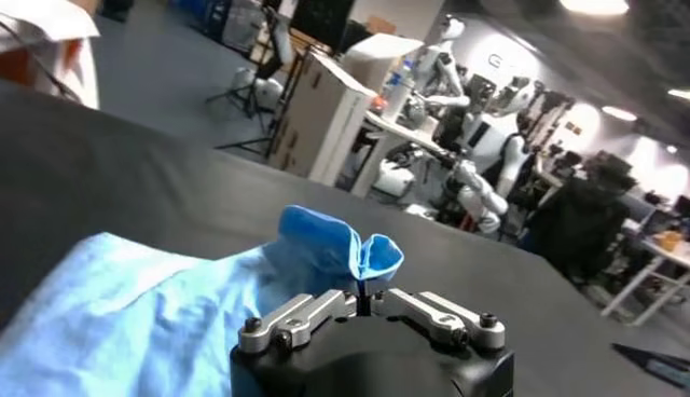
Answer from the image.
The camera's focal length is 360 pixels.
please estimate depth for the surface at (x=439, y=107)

2.99 metres

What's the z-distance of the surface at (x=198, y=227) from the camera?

0.38 metres

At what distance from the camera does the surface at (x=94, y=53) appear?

2.88 metres

